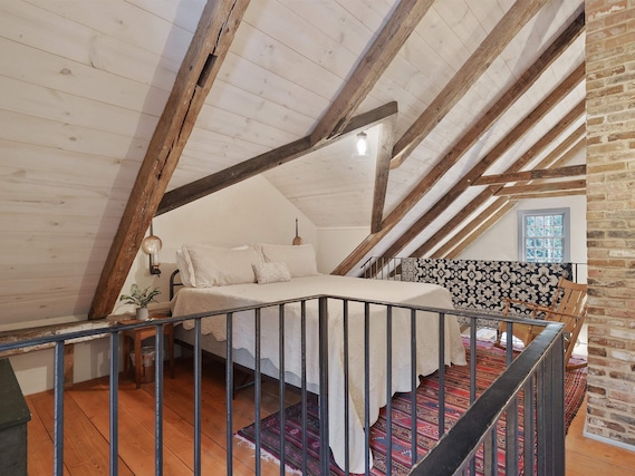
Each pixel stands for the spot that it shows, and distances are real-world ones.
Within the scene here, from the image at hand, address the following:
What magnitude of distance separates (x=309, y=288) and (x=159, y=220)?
164 cm

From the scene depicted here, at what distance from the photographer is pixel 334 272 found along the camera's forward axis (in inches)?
202

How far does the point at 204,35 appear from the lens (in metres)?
1.59

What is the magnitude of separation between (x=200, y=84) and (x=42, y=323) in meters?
2.53

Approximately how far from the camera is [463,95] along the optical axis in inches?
113

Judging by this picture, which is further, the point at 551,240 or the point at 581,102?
the point at 551,240

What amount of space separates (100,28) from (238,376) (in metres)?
2.68

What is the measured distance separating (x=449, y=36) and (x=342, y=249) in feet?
9.99

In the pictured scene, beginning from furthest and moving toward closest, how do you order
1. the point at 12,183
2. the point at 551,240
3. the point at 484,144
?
the point at 551,240 → the point at 484,144 → the point at 12,183

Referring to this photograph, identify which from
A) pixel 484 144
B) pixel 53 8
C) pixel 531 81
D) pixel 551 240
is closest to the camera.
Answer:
pixel 53 8

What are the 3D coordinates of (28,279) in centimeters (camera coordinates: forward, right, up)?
(259, -205, -29)

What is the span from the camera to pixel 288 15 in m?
1.77

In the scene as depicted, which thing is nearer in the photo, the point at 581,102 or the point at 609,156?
the point at 609,156

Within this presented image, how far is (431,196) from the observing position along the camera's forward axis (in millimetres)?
4491

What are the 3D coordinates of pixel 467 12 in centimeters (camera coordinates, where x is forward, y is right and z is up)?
(231, 100, 150)

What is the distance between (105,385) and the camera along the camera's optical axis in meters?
3.12

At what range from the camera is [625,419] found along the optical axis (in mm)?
1939

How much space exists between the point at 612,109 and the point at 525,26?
110 centimetres

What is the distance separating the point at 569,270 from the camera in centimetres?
383

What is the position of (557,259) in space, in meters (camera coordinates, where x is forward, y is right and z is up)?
(6.04, 4.22, -0.37)

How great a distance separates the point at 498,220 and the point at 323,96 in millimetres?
5538

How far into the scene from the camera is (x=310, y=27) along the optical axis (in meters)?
1.89
